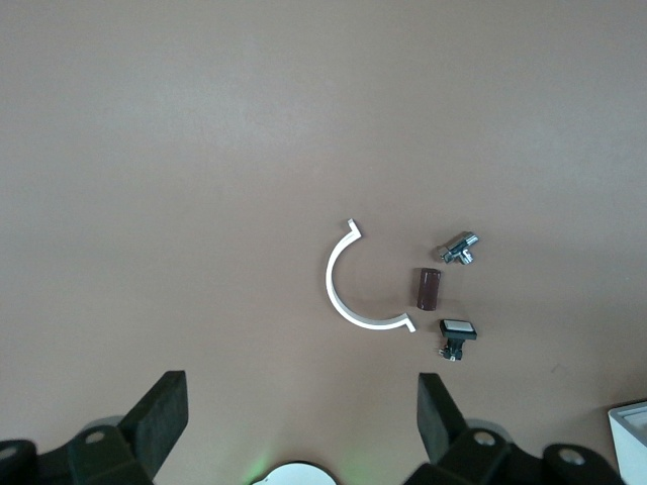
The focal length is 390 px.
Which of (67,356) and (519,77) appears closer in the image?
(519,77)

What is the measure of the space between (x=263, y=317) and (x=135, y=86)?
404 mm

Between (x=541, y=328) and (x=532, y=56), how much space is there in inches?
16.04

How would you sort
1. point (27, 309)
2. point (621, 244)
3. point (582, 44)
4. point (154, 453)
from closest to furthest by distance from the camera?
point (154, 453) → point (582, 44) → point (621, 244) → point (27, 309)

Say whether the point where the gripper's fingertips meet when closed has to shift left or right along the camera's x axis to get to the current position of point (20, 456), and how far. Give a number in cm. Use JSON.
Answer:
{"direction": "left", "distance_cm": 6.7}

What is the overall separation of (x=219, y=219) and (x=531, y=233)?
1.567 ft

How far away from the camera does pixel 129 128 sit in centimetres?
59.3

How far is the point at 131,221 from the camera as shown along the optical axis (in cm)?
62.3

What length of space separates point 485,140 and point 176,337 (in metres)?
0.582

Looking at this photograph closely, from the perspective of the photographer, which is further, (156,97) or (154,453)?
(156,97)

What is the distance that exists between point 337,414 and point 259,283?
265 mm

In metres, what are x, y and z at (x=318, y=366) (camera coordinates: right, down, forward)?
(-0.013, 0.200, 0.654)

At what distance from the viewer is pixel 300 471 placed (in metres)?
0.679

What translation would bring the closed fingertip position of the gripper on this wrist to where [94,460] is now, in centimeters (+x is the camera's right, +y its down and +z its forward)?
(-4.8, -0.9, -6.7)

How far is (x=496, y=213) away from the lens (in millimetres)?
586

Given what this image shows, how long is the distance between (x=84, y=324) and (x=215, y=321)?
0.231 meters

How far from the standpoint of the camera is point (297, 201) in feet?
1.972

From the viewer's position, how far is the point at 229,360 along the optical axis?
662mm

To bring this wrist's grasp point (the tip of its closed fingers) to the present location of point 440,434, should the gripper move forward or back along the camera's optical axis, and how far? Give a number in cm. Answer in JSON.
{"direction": "back", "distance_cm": 4.5}

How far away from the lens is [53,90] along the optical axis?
0.588 meters

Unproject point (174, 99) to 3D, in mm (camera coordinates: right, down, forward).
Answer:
(-227, -220, 581)

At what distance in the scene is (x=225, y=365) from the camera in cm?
66.5

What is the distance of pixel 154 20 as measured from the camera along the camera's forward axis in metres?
0.560

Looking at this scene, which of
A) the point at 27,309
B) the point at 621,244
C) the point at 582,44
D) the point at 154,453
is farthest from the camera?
the point at 27,309

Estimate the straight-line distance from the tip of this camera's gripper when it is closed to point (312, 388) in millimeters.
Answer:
530

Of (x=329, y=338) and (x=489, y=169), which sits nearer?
(x=489, y=169)

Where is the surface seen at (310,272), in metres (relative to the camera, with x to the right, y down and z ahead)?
(-0.025, 0.040, 0.622)
